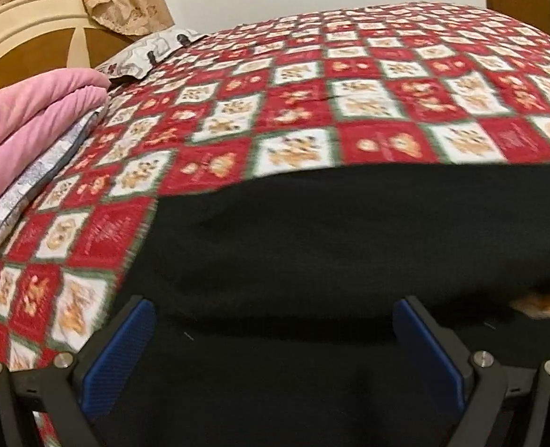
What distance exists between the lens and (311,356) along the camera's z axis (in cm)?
14.3

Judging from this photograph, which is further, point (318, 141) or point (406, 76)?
point (406, 76)

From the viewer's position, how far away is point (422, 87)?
0.35m

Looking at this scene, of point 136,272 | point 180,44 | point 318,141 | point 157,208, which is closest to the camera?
point 136,272

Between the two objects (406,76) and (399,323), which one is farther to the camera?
(406,76)

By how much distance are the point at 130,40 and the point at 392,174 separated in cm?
149.0

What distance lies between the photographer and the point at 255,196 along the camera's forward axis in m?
0.23

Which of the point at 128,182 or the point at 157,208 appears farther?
the point at 128,182

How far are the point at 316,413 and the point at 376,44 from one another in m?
0.68

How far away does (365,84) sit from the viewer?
15.08 inches

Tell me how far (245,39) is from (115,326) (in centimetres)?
97.3

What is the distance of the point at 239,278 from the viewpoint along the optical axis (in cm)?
18.2

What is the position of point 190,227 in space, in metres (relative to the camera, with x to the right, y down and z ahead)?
(-0.070, 0.004, 0.230)

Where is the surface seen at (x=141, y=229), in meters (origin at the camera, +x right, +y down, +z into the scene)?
(-0.131, 0.006, 0.261)

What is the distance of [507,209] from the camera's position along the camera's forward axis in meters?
0.17

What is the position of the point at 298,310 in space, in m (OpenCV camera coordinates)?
(0.013, 0.048, 0.155)

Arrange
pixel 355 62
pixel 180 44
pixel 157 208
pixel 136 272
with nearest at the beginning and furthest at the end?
pixel 136 272 → pixel 157 208 → pixel 355 62 → pixel 180 44

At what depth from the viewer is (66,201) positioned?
0.35 metres

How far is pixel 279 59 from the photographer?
1.754 ft

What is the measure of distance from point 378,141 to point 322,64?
0.28 meters

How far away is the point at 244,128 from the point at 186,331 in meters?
0.27

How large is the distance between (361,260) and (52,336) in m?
0.29

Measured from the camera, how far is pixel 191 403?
13.7cm
